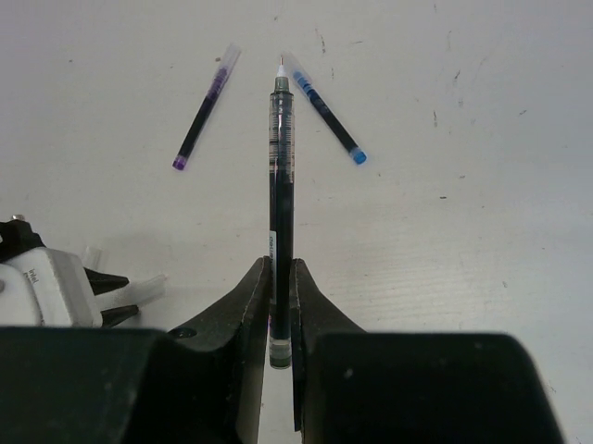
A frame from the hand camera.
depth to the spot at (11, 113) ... 44.1 centimetres
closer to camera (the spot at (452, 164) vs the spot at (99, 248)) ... The spot at (452, 164)
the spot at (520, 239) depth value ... 24.8 centimetres
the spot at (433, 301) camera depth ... 25.1 centimetres
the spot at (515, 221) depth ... 25.3 centimetres
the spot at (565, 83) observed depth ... 27.4 centimetres
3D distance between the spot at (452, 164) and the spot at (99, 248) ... 32.0 centimetres
